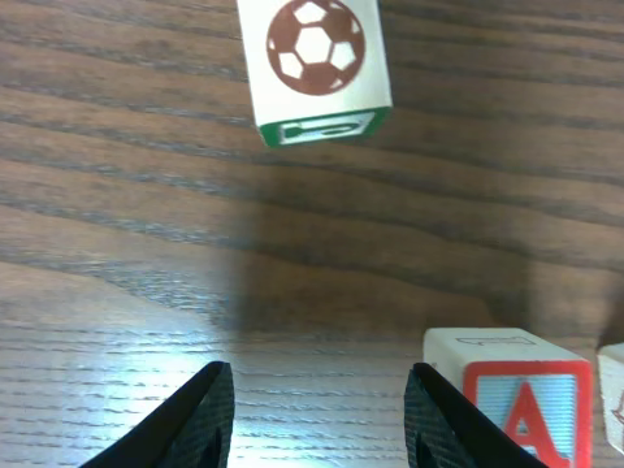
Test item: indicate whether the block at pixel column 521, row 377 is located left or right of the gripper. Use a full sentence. From the hand's current position, the block at pixel column 521, row 377 is to the right.
